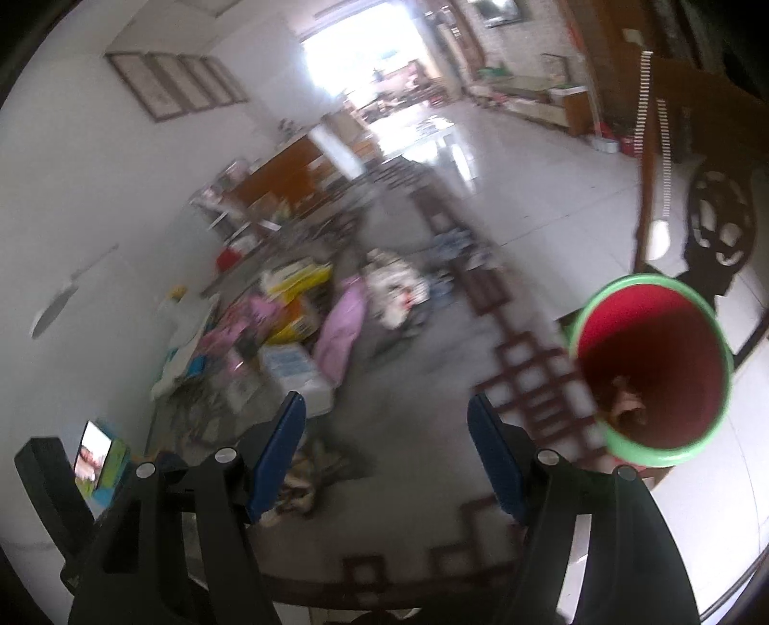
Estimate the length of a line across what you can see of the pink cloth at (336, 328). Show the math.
Real span ≈ 4.4 cm
Edges: (323, 323), (359, 336)
Apparent span = √((359 - 323)² + (336 - 323)²) = 38 px
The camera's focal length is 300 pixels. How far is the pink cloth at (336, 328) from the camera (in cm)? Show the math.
Distance = focal length · real span / apparent span = 300 · 4.4 / 38 = 34.7 cm
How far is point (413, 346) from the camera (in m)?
0.316
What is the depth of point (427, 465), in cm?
23.1
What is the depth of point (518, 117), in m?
2.284
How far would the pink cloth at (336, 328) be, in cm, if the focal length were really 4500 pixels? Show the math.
Distance = focal length · real span / apparent span = 4500 · 4.4 / 38 = 521.1 cm
